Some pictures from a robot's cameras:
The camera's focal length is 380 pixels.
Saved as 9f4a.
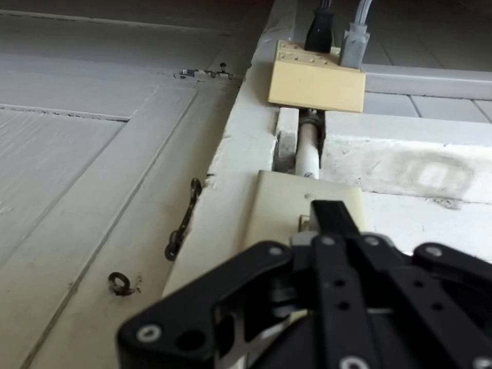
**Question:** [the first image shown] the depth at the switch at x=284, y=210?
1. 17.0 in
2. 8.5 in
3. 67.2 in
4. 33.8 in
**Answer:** 2

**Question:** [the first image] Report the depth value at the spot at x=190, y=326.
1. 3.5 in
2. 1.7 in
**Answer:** 1

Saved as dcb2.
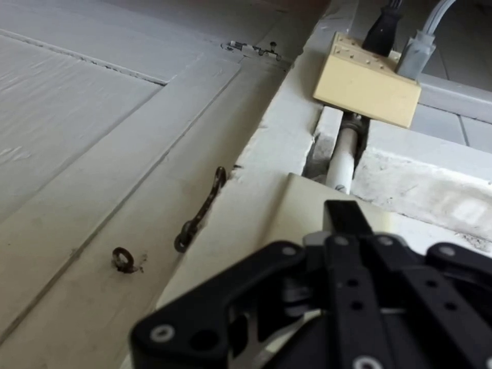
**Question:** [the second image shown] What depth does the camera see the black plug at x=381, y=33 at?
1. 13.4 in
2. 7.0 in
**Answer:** 1

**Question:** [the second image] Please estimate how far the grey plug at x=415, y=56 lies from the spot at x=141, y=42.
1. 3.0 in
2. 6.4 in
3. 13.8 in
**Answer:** 3

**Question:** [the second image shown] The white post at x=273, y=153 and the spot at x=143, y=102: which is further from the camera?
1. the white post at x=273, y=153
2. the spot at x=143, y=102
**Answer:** 2

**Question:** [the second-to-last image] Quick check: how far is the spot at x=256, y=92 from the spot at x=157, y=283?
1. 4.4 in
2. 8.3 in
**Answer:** 2

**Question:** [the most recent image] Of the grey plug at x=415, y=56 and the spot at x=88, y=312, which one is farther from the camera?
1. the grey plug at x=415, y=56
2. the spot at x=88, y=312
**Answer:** 1

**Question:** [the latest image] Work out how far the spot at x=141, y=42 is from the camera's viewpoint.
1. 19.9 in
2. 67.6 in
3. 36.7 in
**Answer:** 1

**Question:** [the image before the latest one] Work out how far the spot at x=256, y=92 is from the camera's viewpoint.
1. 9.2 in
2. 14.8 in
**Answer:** 2

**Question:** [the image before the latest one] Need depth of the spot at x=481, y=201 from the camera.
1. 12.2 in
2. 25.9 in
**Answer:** 1

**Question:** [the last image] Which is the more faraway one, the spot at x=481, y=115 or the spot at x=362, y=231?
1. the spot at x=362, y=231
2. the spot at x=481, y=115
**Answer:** 2

